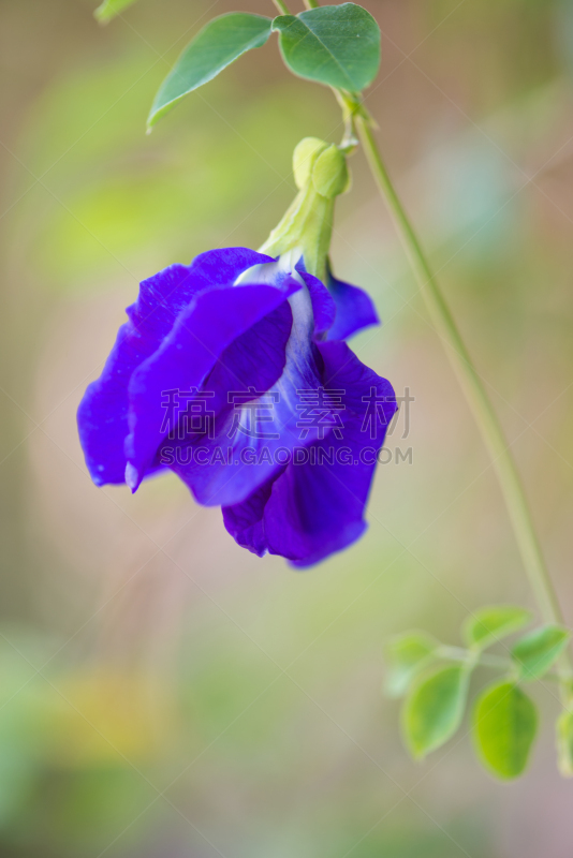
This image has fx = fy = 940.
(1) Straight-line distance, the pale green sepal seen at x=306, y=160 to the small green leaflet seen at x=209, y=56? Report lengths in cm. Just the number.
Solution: 2.2
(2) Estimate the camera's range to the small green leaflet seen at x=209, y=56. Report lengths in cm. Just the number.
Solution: 12.0
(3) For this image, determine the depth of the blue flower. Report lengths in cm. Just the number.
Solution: 12.5
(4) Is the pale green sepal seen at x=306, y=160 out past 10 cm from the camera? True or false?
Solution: true
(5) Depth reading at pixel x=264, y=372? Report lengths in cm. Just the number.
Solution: 12.3
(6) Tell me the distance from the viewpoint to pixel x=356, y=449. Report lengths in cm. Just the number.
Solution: 12.2
